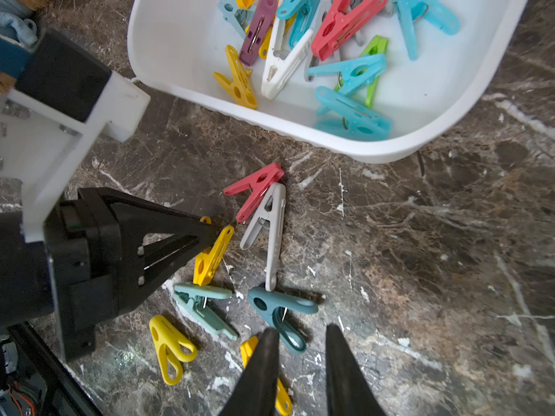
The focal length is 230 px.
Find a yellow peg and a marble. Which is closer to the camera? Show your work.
Yellow peg: pixel (210, 257), depth ≈ 20.1 cm
Marble: pixel (472, 252), depth ≈ 14.5 cm
Comparison: 14.5 < 20.1
Closer: marble
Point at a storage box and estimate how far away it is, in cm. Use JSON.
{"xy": [423, 94], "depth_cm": 15.9}
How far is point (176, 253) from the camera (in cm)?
18.9
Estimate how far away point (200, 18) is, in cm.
21.9
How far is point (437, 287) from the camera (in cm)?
15.0
